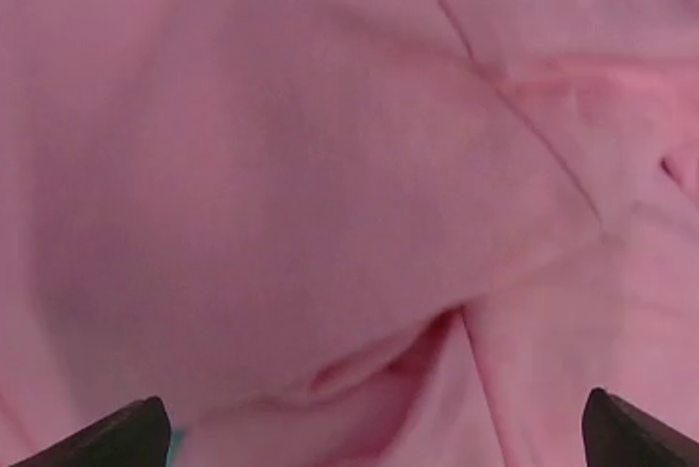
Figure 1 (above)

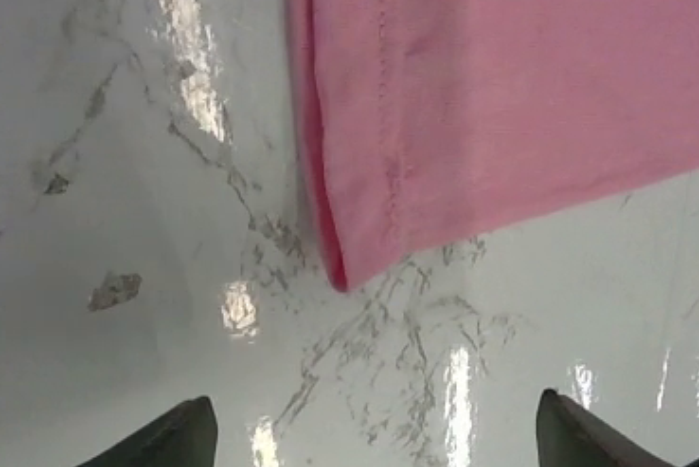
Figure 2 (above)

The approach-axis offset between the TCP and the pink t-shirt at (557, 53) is 82 mm.
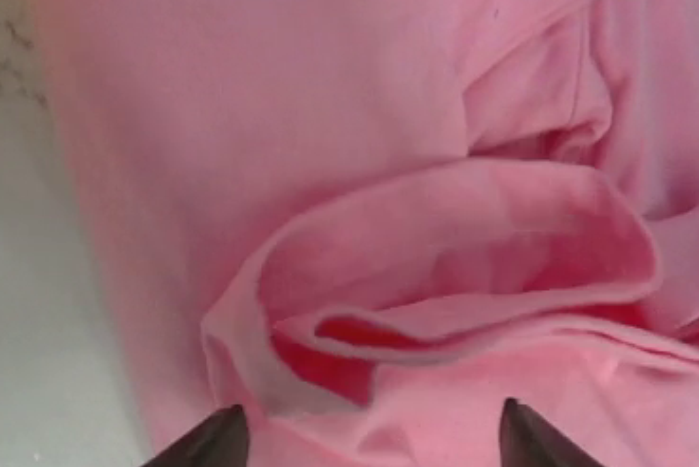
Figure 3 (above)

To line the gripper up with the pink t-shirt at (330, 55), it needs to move 8 mm left.
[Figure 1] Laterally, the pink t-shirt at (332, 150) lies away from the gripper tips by 9 mm left.
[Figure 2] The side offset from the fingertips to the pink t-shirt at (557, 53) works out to 45 mm right.
